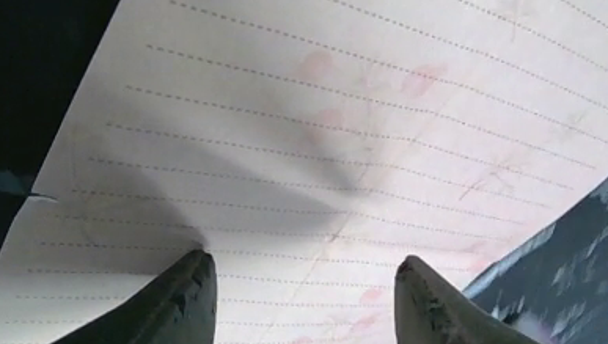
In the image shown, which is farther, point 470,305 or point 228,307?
point 228,307

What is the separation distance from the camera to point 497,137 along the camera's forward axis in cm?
15.4

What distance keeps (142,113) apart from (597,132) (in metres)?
0.12

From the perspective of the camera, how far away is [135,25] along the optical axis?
0.329ft

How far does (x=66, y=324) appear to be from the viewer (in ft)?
0.49

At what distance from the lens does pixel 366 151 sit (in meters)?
0.14

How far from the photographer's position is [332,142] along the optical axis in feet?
0.44

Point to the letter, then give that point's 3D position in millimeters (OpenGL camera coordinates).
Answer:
(410, 63), at (20, 20, -124)

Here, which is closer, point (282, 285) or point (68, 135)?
point (68, 135)

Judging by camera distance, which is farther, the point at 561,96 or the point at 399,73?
the point at 561,96

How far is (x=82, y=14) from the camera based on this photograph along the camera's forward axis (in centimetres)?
9.6

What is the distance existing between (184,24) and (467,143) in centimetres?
7.5

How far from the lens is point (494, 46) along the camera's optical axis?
129 mm

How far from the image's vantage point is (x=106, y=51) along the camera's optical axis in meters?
0.10

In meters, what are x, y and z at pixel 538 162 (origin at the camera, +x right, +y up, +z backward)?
(0.060, 0.002, -0.172)

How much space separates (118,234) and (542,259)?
147mm

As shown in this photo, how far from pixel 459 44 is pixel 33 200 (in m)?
0.08

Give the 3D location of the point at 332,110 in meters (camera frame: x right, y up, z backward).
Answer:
(0.005, 0.011, -0.127)
